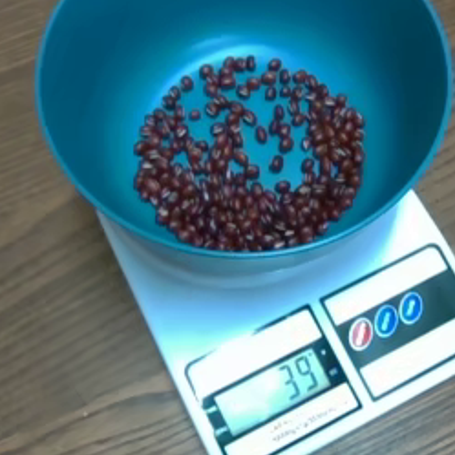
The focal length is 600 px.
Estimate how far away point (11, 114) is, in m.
0.349
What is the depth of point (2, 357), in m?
0.301
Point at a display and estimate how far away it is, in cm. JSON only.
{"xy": [280, 386], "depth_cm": 28.2}
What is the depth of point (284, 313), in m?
0.290
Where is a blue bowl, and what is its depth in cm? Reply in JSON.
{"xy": [88, 61], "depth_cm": 26.5}
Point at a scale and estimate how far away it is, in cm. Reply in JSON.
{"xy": [174, 298], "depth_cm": 29.0}
